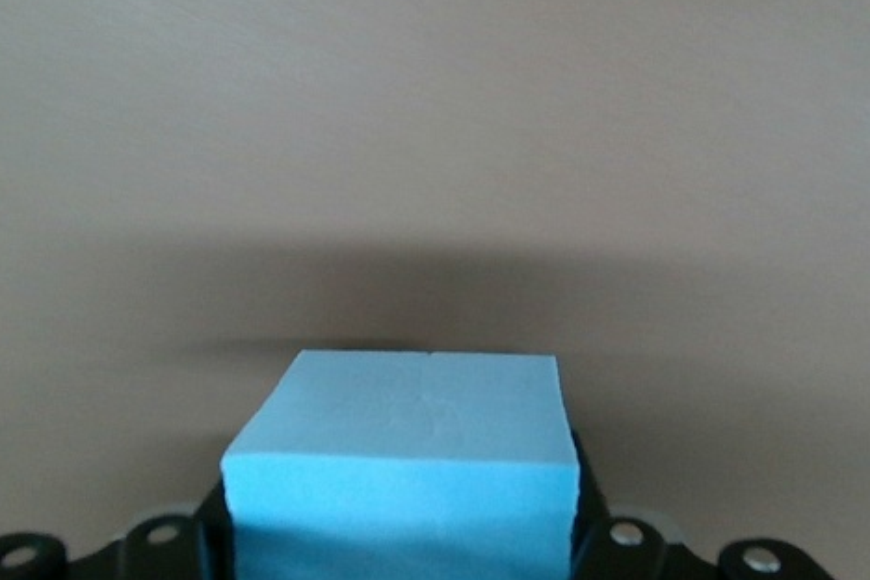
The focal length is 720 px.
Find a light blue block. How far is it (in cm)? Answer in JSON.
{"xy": [404, 482], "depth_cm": 12.1}
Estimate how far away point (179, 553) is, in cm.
10.8
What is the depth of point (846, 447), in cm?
22.2
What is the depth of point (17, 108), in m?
0.173
